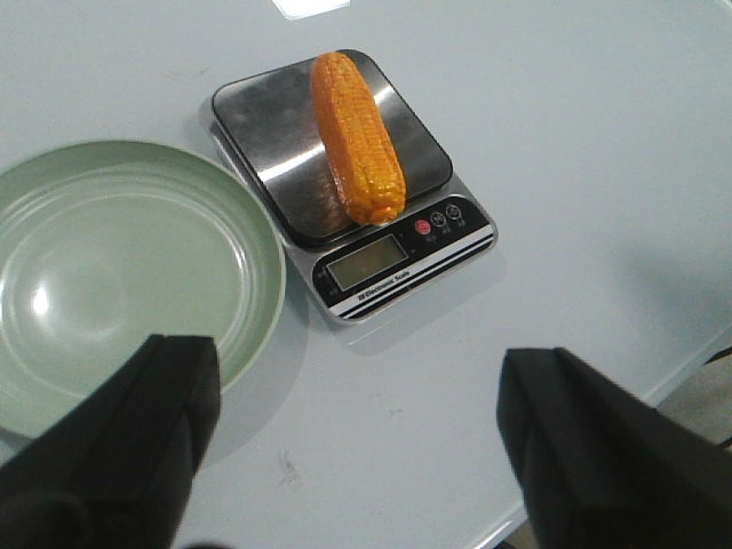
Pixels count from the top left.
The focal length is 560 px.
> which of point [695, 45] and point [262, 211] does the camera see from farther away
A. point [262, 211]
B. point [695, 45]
B
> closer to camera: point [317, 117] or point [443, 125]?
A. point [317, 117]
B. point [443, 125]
A
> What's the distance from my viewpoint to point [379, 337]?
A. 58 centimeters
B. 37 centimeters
B
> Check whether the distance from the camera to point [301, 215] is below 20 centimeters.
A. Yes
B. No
B
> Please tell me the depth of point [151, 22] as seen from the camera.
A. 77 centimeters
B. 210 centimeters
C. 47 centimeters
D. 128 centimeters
C
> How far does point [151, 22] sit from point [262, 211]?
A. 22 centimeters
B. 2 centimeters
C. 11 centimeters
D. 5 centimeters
A
